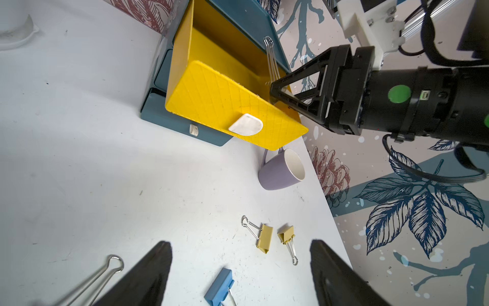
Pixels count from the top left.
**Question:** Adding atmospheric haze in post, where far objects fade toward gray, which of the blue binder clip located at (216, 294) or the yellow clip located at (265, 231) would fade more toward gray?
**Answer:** The yellow clip

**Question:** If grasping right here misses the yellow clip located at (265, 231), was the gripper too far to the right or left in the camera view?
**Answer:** Left

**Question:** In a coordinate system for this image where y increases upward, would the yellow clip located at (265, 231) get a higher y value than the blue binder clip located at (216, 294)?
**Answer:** Yes

